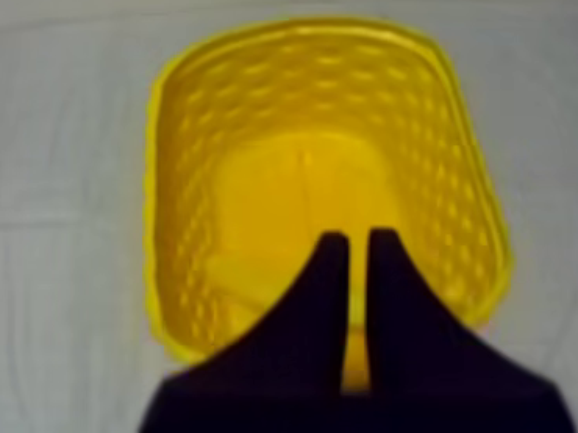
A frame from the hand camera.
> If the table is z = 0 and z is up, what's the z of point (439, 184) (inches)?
Around 2.1 inches
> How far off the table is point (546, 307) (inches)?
Around 0.0 inches
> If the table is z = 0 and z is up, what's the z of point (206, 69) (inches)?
Around 3.5 inches
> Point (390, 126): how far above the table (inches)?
Around 1.2 inches
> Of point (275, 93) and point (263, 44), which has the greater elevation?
Point (263, 44)
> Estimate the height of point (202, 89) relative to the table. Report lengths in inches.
Around 3.0 inches
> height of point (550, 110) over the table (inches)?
Around 0.0 inches
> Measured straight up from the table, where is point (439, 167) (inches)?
Around 2.3 inches
